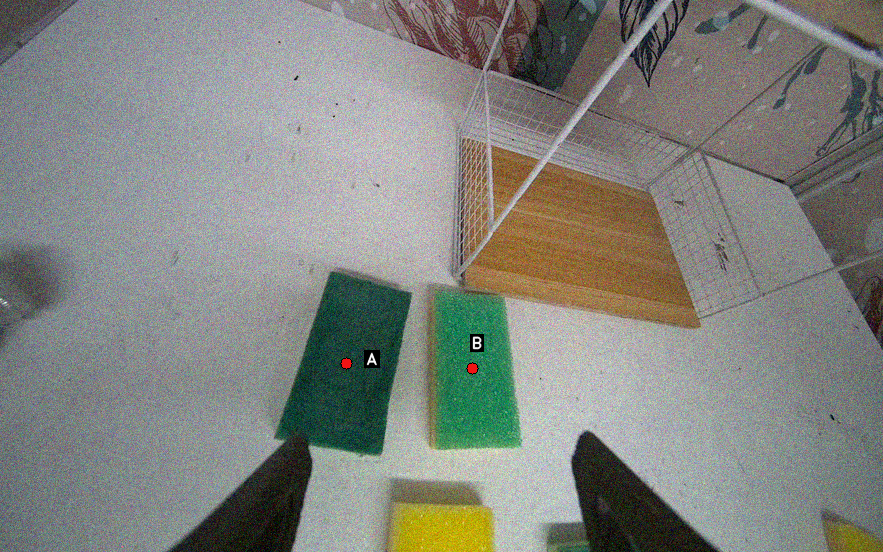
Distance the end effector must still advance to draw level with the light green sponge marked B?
Approx. 0.128 m
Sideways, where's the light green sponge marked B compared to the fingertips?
Right by 0.029 m
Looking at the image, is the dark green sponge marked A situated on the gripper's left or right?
Left
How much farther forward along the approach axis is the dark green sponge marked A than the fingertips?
Approx. 0.110 m
